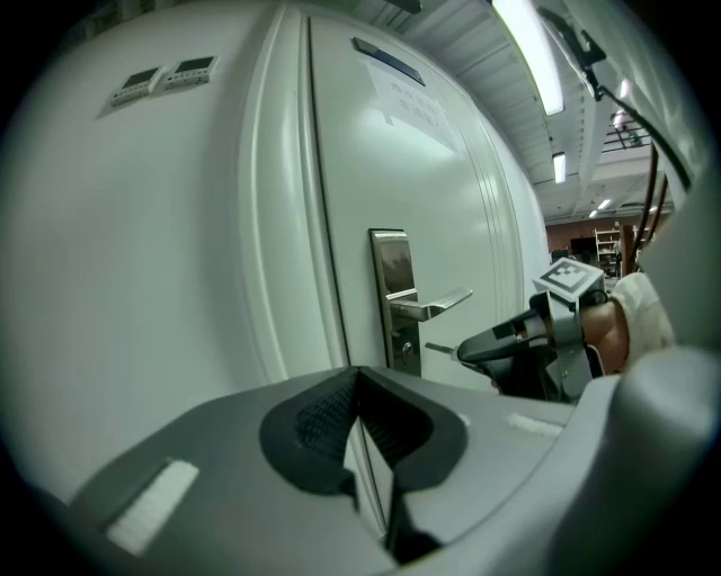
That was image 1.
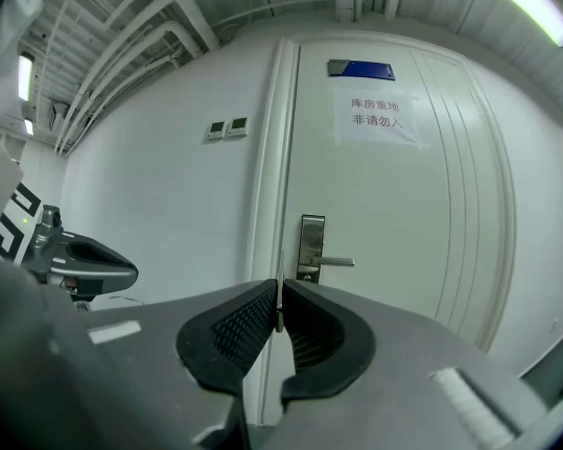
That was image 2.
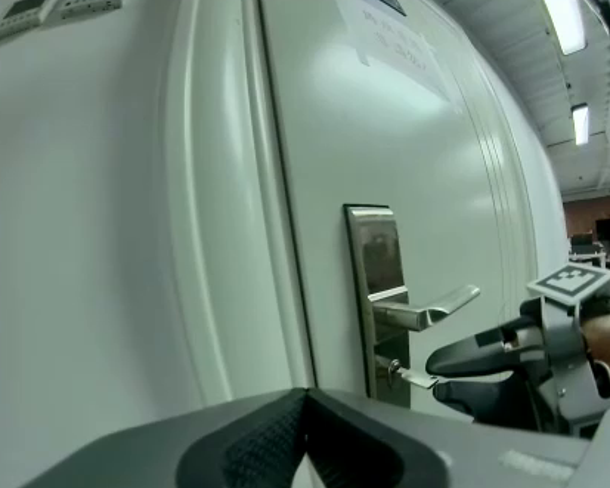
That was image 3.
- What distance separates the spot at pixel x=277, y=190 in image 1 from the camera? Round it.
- 7in
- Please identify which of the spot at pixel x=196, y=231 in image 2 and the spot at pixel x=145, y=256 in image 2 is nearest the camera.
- the spot at pixel x=196, y=231 in image 2
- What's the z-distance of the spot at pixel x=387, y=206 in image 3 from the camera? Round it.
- 10in
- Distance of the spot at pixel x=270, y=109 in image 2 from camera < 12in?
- no
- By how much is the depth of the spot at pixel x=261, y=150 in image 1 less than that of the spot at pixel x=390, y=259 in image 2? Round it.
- 10in
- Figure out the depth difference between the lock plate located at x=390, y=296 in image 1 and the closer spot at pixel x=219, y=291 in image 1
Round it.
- 4in
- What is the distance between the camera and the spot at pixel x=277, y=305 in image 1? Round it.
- 7in
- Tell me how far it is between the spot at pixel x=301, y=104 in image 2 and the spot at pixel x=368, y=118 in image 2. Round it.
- 10in
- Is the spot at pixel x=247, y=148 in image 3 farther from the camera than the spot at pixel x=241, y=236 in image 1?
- yes
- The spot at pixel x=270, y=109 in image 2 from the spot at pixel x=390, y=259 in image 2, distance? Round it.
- 26in
